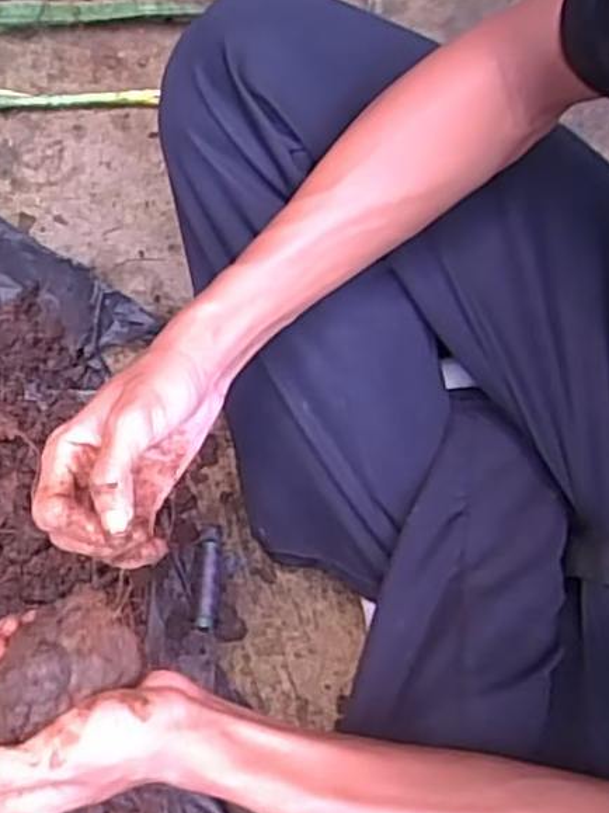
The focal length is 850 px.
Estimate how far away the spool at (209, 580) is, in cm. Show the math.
Opposite edges: (213, 529), (204, 632)
Actual span: about 7.5 cm
Span in the image = sqrt((213 - 204)^2 + (632 - 529)^2) = 103 px
Depth = focal length * actual span / span in the image = 850 * 7.5 / 103 = 61.9 cm
